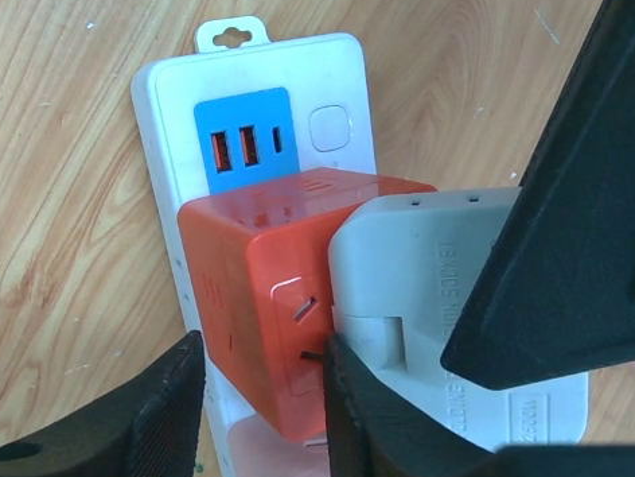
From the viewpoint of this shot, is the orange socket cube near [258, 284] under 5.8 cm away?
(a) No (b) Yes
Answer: a
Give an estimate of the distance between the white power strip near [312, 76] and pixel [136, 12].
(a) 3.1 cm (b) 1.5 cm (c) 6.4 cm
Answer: c
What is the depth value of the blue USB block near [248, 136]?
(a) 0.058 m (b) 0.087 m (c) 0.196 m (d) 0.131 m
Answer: c
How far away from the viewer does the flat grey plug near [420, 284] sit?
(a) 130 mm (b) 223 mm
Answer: a
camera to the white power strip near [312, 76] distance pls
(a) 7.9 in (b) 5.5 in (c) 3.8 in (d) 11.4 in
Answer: a
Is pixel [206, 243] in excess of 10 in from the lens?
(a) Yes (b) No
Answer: b
